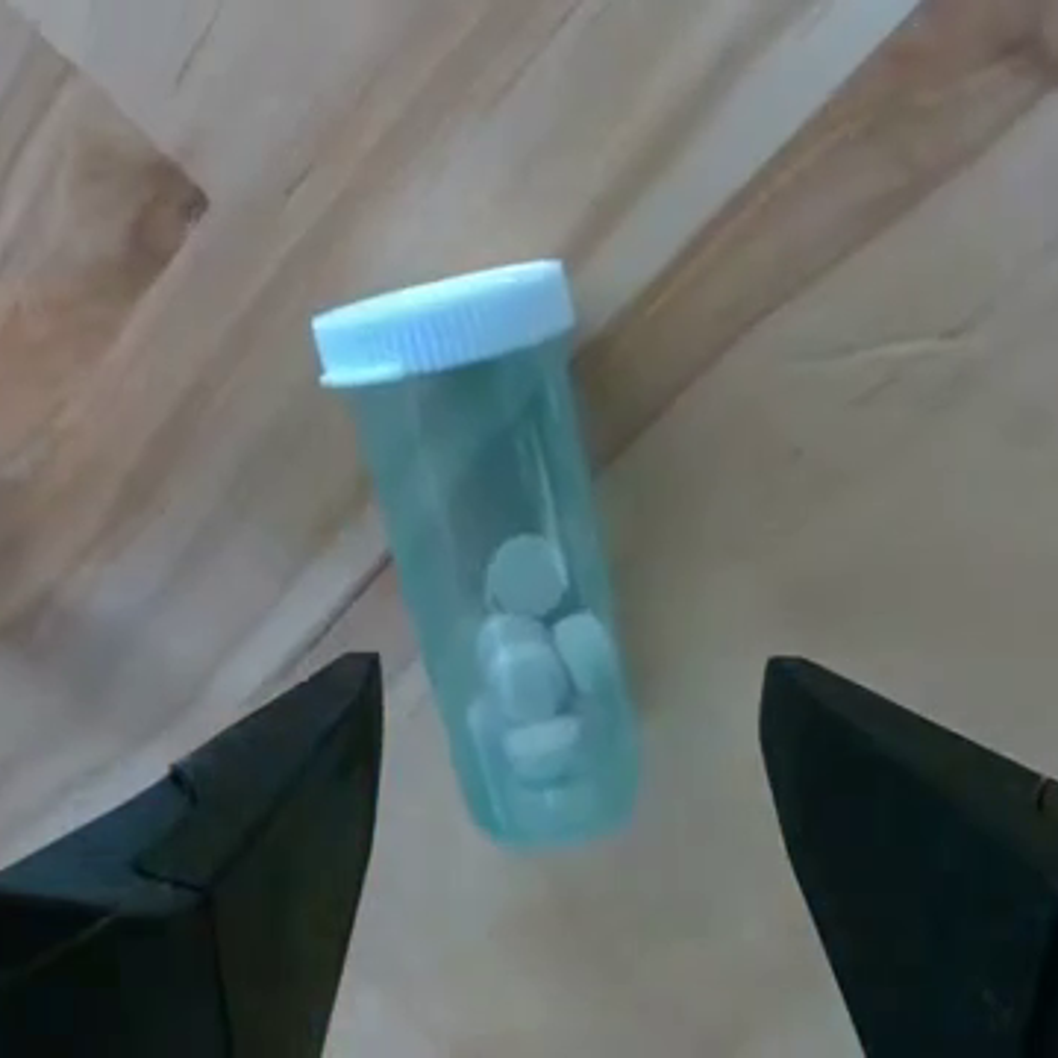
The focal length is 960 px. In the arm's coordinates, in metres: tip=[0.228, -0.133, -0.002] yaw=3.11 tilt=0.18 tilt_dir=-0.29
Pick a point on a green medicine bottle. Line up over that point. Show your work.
Green medicine bottle: at (504, 559)
Going straight down, the gripper lands at: (596, 680)
Offset right in the picture ≈ -0.010 m
Offset up in the picture ≈ 0.015 m
Picture right, in the arm's axes = (cos(yaw), sin(yaw)) = (cos(3.11), sin(3.11)) = (-1.000, 0.032)
Picture up, in the arm's axes = (-sin(yaw), cos(yaw)) = (-0.032, -1.000)
Move = offset right * picture right + offset up * picture up = -0.010 * (-1.000, 0.032) + 0.015 * (-0.032, -1.000) = (0.010, -0.015) m
New position = tip + move = (0.228, -0.133) + (0.010, -0.015) = (0.238, -0.148) m
Distance to move = sqrt(0.010^2 + (-0.015)^2) = 0.018 m
Lined up already (within 0.02 m)? 0.018 < 0.02, so yes
